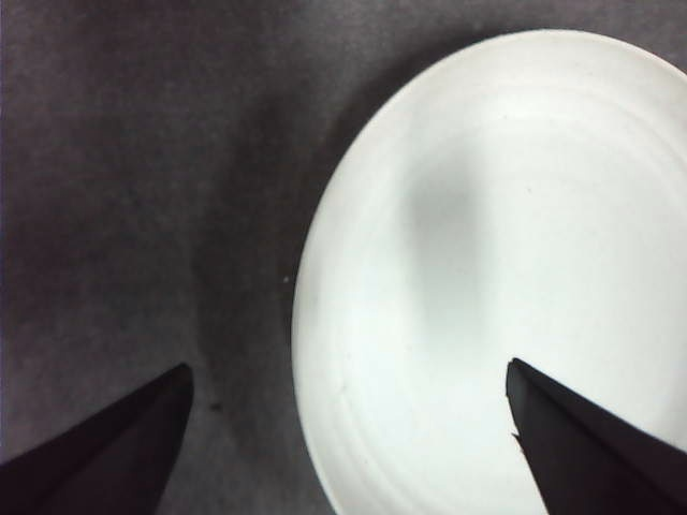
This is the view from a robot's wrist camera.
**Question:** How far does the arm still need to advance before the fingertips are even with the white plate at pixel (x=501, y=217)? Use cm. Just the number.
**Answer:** 7.7

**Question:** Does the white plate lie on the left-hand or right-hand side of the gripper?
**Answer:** right

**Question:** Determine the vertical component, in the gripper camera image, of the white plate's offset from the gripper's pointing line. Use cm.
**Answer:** 2.0 up

